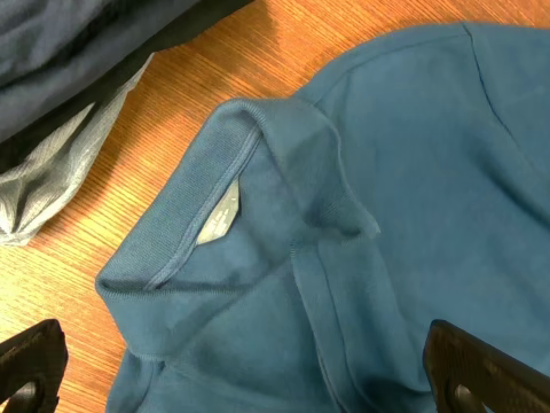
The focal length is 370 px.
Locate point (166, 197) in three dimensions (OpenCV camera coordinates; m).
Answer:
(-0.071, -0.006, 0.240)

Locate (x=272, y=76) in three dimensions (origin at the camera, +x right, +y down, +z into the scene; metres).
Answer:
(-0.002, -0.090, 0.257)

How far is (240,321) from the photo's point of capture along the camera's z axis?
0.257 meters

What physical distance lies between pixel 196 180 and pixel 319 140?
0.300 ft

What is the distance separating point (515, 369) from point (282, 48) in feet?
0.778

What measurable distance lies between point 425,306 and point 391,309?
0.031 meters

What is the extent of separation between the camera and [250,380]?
258mm

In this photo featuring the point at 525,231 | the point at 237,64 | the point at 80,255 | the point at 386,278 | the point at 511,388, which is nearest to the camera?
the point at 511,388

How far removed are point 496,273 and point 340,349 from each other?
0.483ft

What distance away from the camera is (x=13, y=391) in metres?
0.071

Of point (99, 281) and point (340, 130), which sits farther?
point (340, 130)

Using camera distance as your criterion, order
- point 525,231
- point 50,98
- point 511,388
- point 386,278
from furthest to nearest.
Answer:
1. point 525,231
2. point 386,278
3. point 50,98
4. point 511,388

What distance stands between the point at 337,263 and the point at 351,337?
5.4cm

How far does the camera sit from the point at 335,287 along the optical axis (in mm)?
275

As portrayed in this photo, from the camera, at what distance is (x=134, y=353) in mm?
229

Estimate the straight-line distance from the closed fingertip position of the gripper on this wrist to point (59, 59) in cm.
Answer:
13.6

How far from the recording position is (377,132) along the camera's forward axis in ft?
0.921

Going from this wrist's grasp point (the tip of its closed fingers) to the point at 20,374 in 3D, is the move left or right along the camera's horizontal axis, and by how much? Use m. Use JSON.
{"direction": "left", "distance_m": 0.045}

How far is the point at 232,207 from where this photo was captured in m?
0.248

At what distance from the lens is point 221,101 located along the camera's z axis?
249mm

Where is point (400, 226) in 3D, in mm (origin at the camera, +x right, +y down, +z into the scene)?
(94, 15, 289)

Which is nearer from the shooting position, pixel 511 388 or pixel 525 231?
pixel 511 388

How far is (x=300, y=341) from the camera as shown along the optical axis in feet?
0.877

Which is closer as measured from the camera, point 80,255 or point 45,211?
point 45,211

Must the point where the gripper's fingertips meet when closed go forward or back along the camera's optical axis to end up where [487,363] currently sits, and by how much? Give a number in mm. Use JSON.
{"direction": "back", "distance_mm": 20}

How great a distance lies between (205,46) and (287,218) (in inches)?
5.05

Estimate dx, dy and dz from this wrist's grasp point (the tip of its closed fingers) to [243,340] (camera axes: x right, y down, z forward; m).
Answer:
(-0.014, 0.059, 0.163)
